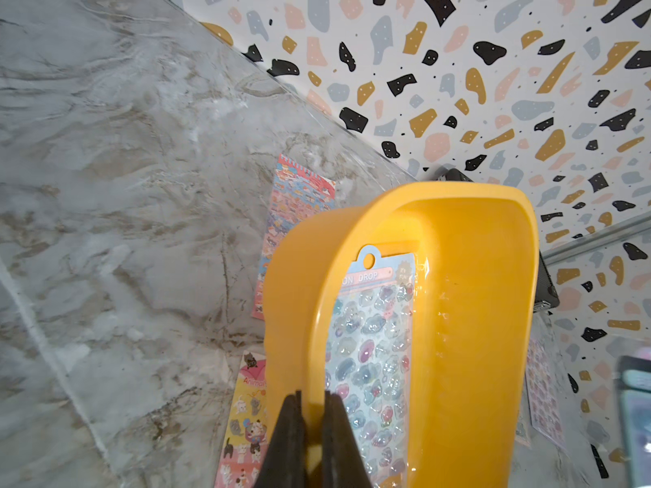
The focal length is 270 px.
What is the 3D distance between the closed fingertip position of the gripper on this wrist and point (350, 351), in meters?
0.065

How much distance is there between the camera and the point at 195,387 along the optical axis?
211mm

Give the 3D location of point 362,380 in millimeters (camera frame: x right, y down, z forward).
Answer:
(21, 77, 162)

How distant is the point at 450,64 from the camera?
44.3 centimetres

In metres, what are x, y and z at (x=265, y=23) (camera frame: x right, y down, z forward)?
(-0.090, -0.305, 0.413)

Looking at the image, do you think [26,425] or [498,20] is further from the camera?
[498,20]

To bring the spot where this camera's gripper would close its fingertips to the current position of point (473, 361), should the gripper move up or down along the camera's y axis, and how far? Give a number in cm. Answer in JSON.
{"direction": "down", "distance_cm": 2.1}

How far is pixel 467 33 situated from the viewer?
0.412 m

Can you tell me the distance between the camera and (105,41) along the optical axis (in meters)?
0.292

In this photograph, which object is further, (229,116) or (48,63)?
(229,116)

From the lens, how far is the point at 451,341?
0.639 ft

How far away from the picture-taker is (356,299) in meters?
0.157

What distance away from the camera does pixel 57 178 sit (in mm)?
215

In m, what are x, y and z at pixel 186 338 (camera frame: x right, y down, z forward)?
(-0.116, 0.075, 0.221)

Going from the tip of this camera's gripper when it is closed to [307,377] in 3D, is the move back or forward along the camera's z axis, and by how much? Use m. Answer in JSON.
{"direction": "back", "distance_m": 0.019}

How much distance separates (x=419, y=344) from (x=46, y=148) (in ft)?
1.090

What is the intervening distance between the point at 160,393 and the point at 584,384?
860 millimetres

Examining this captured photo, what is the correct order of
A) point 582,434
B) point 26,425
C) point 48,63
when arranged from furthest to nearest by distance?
point 582,434 > point 48,63 > point 26,425

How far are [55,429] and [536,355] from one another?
728 mm

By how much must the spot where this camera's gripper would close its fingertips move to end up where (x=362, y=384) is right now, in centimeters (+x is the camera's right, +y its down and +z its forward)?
(2.6, 2.5, 6.9)

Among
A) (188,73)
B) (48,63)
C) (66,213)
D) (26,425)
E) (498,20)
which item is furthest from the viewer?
(498,20)

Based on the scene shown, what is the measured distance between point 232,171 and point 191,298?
0.486 ft

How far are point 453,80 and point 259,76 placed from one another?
12.18 inches

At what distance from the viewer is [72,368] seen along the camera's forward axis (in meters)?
0.175

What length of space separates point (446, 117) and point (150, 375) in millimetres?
556

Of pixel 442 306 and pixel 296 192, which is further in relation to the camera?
pixel 296 192

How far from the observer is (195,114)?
31.9 cm
